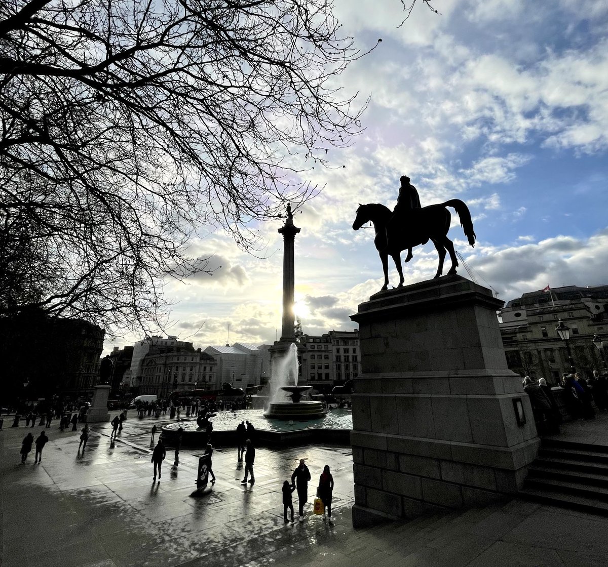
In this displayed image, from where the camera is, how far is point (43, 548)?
6.54m

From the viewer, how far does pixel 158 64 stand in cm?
519

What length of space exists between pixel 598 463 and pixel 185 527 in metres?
8.80

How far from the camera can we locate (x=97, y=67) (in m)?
4.40

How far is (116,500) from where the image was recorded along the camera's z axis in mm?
9305

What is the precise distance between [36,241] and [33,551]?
259 inches

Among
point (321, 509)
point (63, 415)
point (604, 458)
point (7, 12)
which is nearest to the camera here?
point (7, 12)

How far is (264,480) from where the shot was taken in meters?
11.0

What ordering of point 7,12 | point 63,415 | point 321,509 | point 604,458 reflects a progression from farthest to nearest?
point 63,415 > point 321,509 > point 604,458 > point 7,12

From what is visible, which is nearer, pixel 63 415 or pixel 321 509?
pixel 321 509

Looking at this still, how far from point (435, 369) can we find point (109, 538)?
8144mm

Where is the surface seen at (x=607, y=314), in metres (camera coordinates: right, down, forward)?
(67.04, 6.78, 69.62)

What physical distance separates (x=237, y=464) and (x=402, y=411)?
30.1 ft

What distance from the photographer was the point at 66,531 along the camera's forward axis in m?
7.28

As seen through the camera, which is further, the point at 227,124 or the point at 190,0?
the point at 227,124

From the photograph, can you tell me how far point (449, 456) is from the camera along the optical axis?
6.37m

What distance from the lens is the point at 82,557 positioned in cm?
613

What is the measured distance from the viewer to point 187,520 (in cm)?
781

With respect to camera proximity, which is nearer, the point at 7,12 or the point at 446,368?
the point at 7,12

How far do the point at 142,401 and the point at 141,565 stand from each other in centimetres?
5758

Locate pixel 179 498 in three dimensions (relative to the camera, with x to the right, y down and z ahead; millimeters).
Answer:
(-3752, 6461, 9461)

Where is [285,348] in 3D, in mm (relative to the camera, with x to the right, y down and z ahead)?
(-2290, 8063, 39000)

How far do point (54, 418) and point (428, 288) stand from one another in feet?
149
